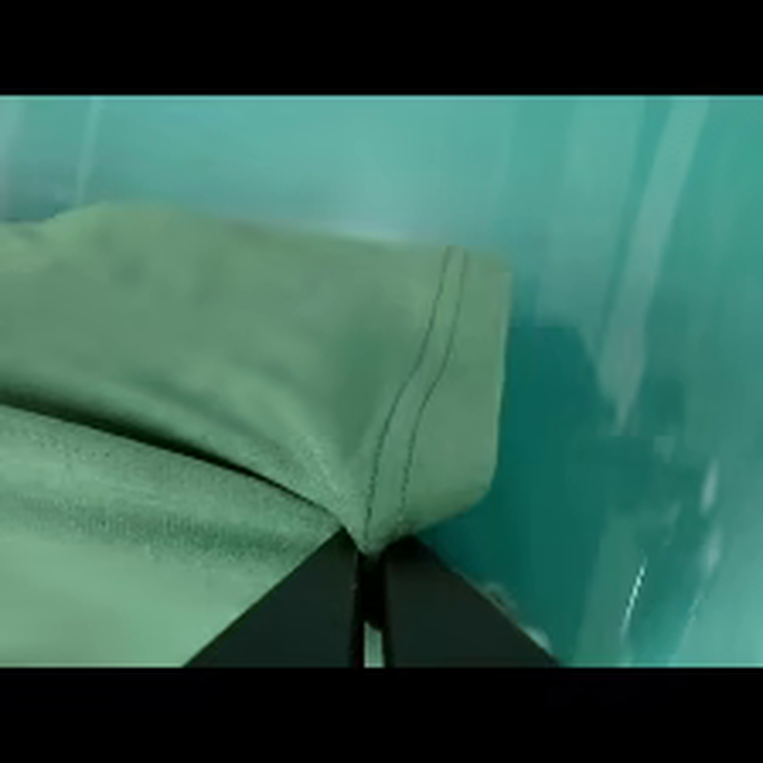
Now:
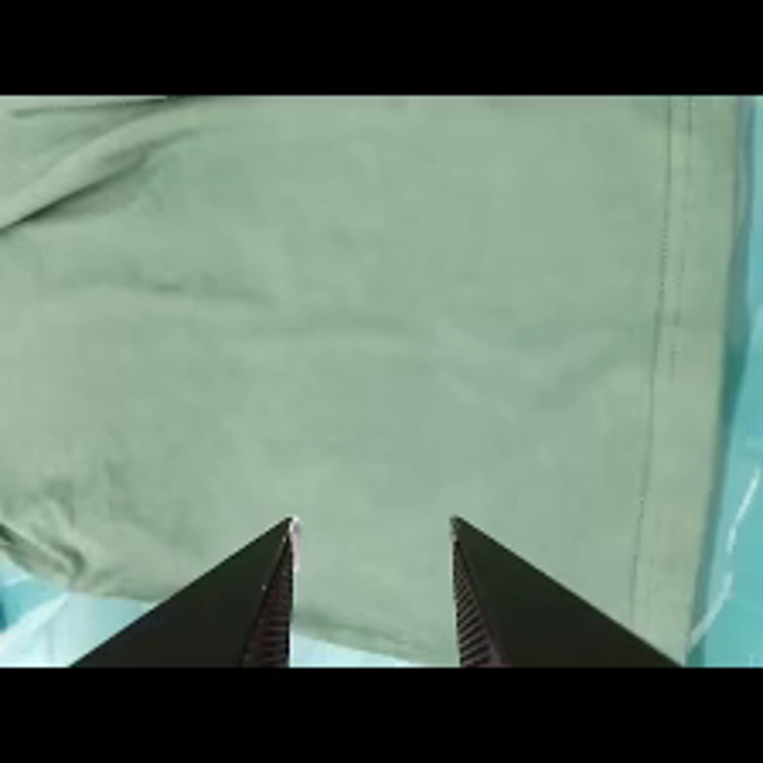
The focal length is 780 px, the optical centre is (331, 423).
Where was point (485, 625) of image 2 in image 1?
on the gripper
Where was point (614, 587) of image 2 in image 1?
out of view
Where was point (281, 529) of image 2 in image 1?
on the gripper
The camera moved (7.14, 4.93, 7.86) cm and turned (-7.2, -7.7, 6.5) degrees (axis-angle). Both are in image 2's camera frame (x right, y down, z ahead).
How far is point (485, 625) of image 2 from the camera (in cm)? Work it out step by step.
In image 1: it moves with the camera, so can't triangulate
Depth: about 13.4 cm
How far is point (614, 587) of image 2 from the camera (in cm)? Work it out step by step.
In image 1: out of view, so can't triangulate
Depth: about 30.2 cm
